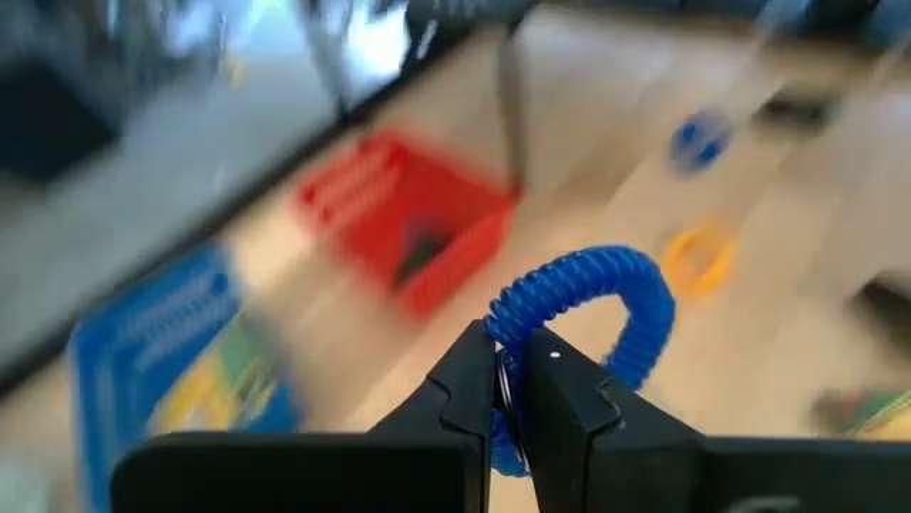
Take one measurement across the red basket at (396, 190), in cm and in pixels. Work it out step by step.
True span ≈ 11.4 cm
Edges: (360, 264), (453, 158)
Span in pixels = √((453 − 360)² + (264 − 158)²) = 141 px
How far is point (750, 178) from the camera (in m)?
0.356
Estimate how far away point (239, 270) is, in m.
0.399
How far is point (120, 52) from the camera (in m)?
2.417
